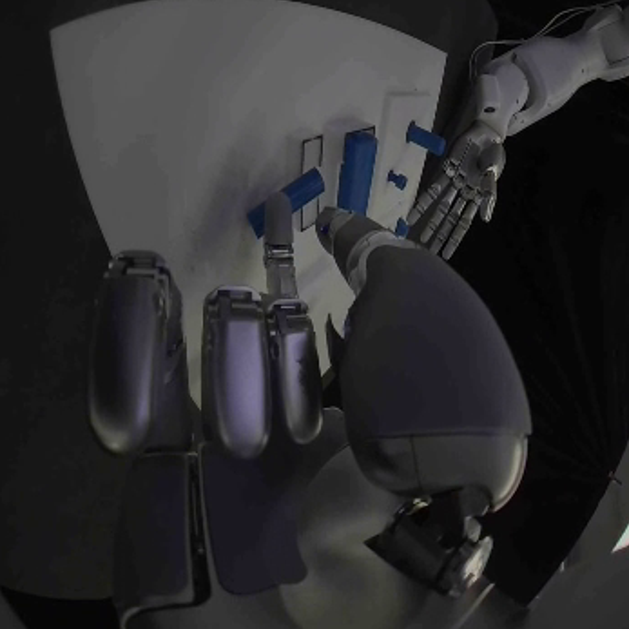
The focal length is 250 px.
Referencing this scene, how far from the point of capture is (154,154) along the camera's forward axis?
86 millimetres

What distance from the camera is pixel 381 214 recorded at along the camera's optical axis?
27.3 centimetres

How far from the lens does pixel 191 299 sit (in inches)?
5.54

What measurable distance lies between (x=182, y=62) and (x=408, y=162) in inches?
10.79

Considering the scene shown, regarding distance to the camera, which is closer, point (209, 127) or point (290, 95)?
point (209, 127)

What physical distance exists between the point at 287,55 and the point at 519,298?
39.62 inches

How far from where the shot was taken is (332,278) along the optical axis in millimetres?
255

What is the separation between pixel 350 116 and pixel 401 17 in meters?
0.10

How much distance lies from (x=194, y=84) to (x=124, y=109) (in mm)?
34

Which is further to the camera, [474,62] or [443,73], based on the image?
[474,62]

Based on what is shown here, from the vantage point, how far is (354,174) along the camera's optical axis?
0.16m

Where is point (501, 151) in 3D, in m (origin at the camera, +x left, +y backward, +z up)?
(-0.295, -0.277, 0.195)

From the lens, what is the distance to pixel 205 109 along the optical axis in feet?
0.30

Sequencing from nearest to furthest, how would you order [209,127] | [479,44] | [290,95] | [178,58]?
[178,58], [209,127], [290,95], [479,44]

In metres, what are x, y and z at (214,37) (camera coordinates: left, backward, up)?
(0.048, -0.076, 0.099)

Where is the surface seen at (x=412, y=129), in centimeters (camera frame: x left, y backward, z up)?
(-10.8, -22.2, 16.0)

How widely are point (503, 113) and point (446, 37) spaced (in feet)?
0.52

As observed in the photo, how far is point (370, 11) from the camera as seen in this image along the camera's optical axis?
0.397ft

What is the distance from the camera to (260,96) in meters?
0.11

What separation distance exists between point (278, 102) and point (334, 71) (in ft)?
0.17

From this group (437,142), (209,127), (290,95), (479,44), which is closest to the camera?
(209,127)

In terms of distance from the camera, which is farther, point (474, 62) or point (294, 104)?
point (474, 62)

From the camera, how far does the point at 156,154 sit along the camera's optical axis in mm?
87
